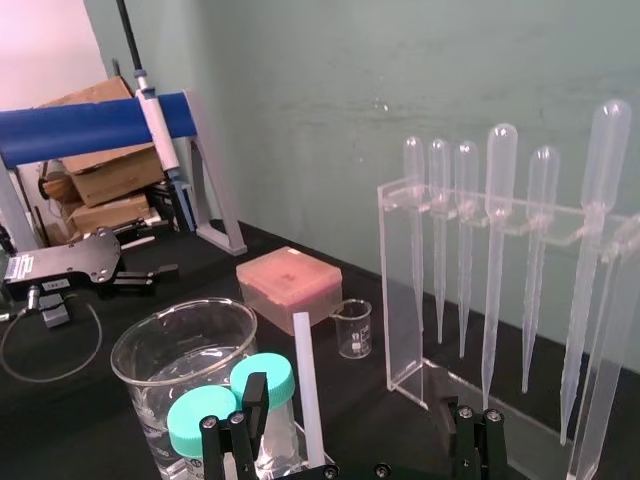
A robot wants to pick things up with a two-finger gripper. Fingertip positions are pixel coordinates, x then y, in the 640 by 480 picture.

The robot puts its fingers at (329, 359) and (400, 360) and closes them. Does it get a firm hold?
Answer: No

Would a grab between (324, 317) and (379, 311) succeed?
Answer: No

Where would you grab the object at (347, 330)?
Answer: [[323, 335], [383, 330]]

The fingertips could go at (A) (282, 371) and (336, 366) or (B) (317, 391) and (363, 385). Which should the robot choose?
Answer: A

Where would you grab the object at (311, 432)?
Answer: [[277, 402], [342, 393]]

